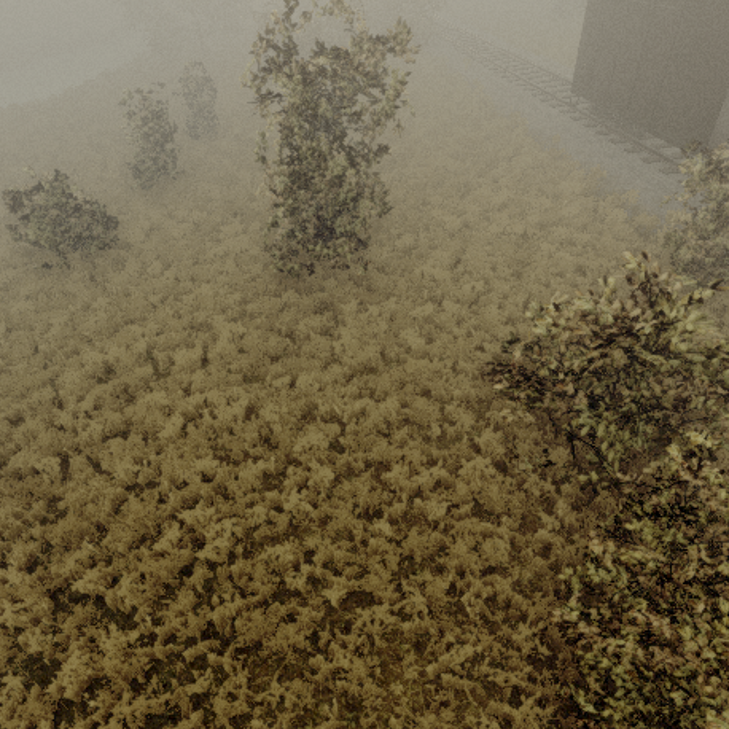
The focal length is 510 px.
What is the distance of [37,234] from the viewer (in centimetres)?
1492

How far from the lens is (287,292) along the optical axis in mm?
13768

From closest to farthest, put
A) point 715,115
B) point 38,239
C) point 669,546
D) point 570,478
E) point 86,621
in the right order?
point 669,546 < point 86,621 < point 570,478 < point 715,115 < point 38,239

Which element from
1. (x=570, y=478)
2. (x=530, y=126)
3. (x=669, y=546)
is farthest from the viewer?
(x=530, y=126)

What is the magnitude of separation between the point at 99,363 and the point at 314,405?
5574mm

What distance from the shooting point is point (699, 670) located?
449 centimetres

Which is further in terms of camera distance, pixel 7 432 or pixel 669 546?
pixel 7 432

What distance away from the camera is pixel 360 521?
338 inches

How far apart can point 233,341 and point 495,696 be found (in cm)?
958

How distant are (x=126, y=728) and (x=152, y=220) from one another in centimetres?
1660

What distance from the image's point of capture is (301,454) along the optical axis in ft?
31.9

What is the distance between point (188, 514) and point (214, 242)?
436 inches

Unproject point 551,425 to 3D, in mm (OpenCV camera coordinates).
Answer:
(3516, 1198, 10183)

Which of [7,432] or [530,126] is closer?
[7,432]

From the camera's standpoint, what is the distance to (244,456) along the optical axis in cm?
1009

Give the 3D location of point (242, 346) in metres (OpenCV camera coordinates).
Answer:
(-3.11, -0.44, 12.57)

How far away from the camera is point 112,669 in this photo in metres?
6.55

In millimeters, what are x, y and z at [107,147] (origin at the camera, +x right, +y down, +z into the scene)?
(-14122, -11840, 26833)

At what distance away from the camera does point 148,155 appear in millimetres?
20671

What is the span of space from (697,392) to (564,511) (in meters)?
2.70

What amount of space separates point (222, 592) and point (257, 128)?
2530 centimetres
